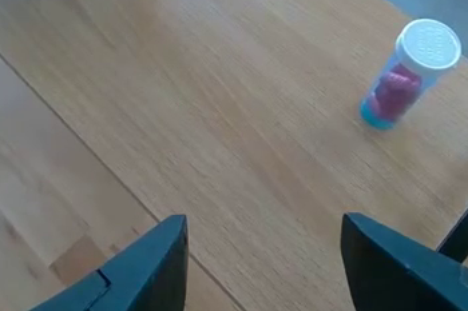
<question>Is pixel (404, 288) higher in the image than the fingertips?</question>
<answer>No.</answer>
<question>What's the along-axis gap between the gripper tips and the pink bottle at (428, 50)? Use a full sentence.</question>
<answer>The fingertips would draw even with the pink bottle at (428, 50) after a forward move of 9.4 centimeters.</answer>
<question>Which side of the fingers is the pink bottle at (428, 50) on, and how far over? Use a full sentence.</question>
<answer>The left/right gap between the gripper fingers and the pink bottle at (428, 50) measures 7.5 centimeters to the right.</answer>
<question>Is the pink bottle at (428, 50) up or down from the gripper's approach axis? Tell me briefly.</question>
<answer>You'd move up.</answer>
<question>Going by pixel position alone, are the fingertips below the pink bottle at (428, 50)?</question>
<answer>Yes.</answer>
